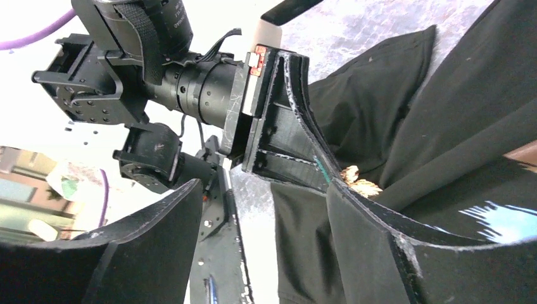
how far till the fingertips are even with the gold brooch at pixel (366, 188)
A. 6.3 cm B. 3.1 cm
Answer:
B. 3.1 cm
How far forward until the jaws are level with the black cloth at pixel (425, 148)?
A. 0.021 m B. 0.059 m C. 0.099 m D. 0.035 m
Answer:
B. 0.059 m
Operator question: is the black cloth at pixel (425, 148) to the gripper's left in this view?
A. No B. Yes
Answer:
A. No
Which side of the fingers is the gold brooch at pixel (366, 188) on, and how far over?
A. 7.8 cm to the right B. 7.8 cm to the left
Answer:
A. 7.8 cm to the right
